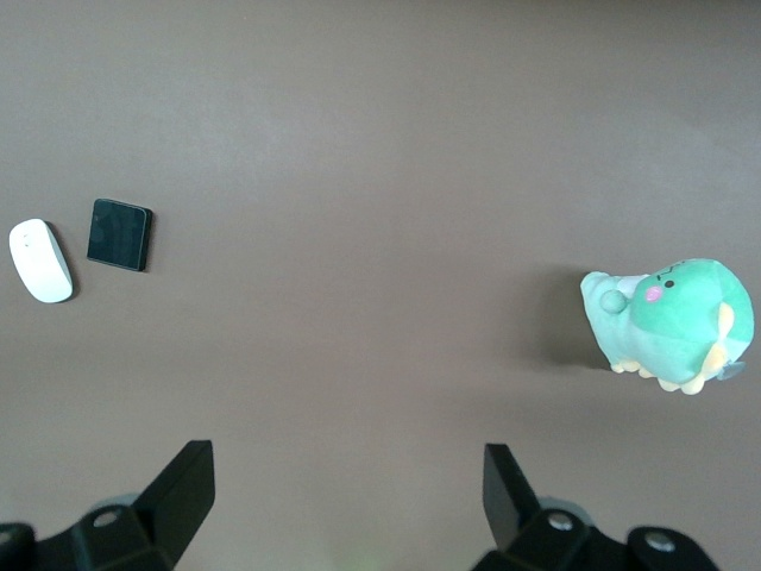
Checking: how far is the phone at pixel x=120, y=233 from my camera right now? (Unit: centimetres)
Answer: Somewhere near 60.3 cm.
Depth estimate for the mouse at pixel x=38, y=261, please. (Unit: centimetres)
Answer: Estimated at 60.3 cm.
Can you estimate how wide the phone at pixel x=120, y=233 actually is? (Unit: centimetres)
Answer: Something like 7.8 cm.
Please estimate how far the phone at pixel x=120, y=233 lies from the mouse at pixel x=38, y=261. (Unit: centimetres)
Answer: roughly 11.6 cm
